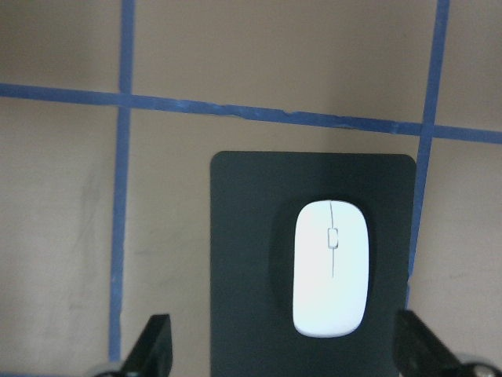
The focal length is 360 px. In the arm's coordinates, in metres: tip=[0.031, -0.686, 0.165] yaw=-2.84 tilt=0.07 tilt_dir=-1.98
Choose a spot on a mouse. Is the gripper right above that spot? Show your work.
Mouse: pixel (332, 245)
Spot straight below the gripper: (258, 242)
Offset right in the image ≈ 0.057 m
Offset up in the image ≈ 0.004 m
Image right, in the arm's axes = (cos(yaw), sin(yaw)) = (cos(-2.84), sin(-2.84)) = (-0.955, -0.297)
Image up, in the arm's axes = (-sin(yaw), cos(yaw)) = (0.297, -0.955)
Move = offset right × image right + offset up × image up = 0.057 × (-0.955, -0.297) + 0.004 × (0.297, -0.955) = (-0.053, -0.021) m
Target = tip + move = (0.031, -0.686) + (-0.053, -0.021) = (-0.022, -0.707) m
Distance to move = √((-0.053)² + (-0.021)²) = 0.057 m
Lined up (within 0.02 m)? 0.057 ≥ 0.02, so no
